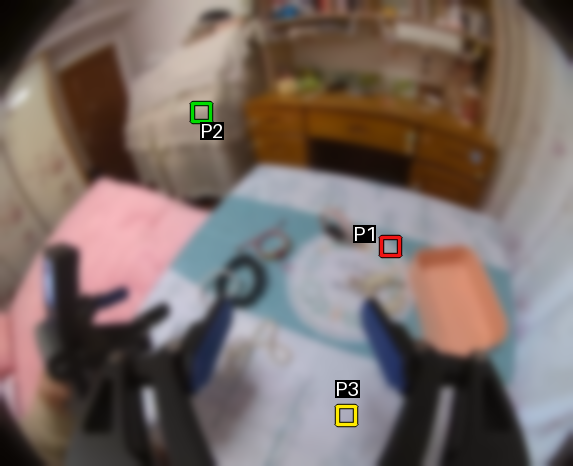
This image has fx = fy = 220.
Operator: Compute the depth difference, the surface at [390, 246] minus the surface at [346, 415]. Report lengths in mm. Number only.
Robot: 156
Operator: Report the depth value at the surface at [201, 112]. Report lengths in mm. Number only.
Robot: 953
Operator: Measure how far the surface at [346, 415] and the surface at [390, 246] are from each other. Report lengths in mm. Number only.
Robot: 279
